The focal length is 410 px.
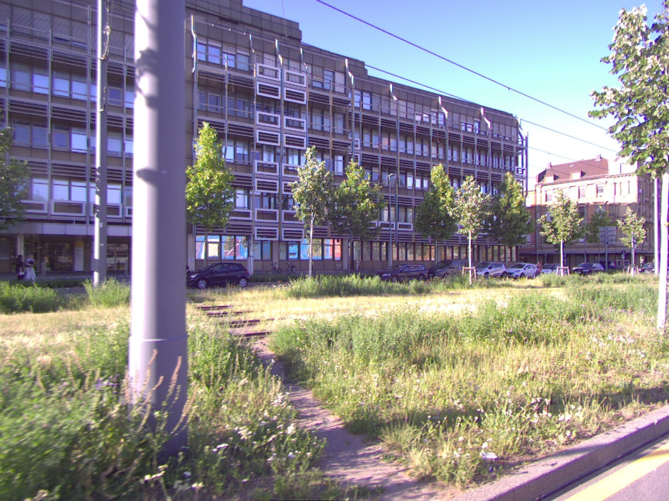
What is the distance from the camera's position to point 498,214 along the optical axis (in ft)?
141

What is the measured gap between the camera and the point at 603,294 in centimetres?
1096

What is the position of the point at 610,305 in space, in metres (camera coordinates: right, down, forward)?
(6.60, 1.27, 10.18)

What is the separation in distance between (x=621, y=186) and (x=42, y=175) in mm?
84670

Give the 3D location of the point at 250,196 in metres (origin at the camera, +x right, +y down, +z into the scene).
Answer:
(-7.56, -4.69, 36.50)

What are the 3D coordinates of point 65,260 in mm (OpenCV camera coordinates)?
(-23736, 879, 35256)

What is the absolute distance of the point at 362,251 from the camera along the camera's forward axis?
45632 mm

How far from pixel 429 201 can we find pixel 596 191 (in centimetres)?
5485

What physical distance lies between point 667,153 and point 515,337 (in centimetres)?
413

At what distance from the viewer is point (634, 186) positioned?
243 ft

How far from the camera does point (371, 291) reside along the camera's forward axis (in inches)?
608

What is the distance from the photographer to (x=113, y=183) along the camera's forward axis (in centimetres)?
3286

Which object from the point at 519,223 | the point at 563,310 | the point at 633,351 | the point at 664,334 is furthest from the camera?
the point at 519,223

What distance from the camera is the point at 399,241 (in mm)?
48618

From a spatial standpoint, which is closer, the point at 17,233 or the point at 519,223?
the point at 17,233

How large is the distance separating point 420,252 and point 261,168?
75.8 feet

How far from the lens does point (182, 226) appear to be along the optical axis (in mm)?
2711

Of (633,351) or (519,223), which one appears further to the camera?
(519,223)

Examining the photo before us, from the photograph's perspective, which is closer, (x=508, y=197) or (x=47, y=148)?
(x=47, y=148)

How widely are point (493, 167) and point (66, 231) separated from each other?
5035cm

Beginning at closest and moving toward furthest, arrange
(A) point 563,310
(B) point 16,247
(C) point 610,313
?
1. (A) point 563,310
2. (C) point 610,313
3. (B) point 16,247

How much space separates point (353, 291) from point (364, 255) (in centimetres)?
3110

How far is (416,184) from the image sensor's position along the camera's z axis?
48308 mm
